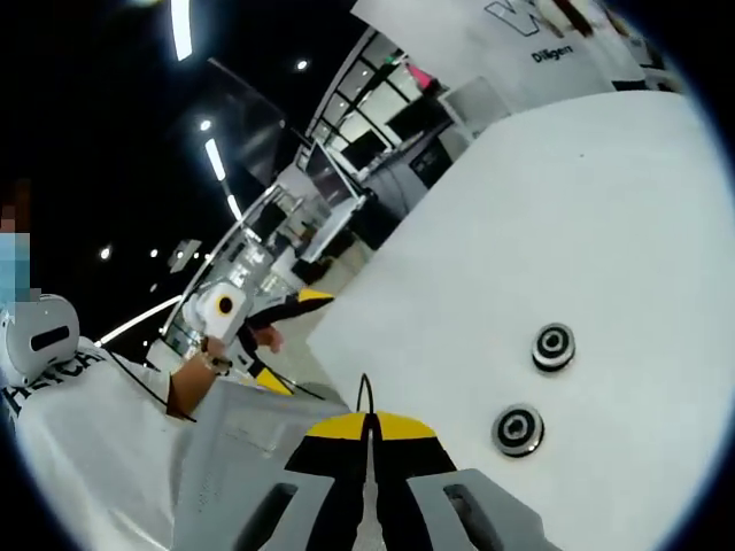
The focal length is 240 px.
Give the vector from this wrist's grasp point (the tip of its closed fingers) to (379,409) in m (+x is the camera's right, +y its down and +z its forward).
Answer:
(0.007, 0.086, 0.156)

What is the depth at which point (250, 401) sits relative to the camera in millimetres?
264

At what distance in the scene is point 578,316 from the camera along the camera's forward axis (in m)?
0.171

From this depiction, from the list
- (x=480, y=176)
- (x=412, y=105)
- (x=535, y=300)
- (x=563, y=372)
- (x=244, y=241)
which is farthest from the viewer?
(x=244, y=241)

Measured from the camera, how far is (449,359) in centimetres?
26.2

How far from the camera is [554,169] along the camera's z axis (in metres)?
0.325

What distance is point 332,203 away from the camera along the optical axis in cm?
88.3

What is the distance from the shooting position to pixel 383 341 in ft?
1.225

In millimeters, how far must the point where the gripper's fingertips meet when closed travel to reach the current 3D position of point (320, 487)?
81

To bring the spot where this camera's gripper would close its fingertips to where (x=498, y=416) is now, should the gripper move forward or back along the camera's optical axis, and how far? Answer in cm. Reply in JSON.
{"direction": "forward", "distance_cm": 3.5}

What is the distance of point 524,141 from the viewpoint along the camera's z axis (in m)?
0.481

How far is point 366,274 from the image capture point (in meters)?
0.599

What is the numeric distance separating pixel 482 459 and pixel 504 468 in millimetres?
23

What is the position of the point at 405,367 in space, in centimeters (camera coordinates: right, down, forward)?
(4.6, 9.8, 30.2)

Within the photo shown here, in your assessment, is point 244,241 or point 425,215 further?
point 244,241

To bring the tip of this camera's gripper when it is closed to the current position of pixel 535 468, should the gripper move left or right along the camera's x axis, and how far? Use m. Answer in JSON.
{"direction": "right", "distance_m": 0.124}

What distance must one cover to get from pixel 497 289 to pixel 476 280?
4.3cm

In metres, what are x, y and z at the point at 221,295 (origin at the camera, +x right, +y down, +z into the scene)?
(-0.191, 0.004, 0.269)

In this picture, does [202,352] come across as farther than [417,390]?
Yes

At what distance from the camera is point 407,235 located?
0.587 meters

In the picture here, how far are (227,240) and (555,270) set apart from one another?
18.532 feet

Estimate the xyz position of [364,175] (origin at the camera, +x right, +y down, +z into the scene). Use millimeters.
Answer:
(-65, -1273, 2426)

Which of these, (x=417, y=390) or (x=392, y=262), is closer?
(x=417, y=390)

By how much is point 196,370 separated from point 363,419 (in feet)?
1.228

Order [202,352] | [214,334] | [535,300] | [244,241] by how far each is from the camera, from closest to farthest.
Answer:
[535,300] → [214,334] → [202,352] → [244,241]

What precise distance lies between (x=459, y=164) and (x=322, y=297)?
677mm

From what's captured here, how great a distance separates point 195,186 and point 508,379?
13.729 ft
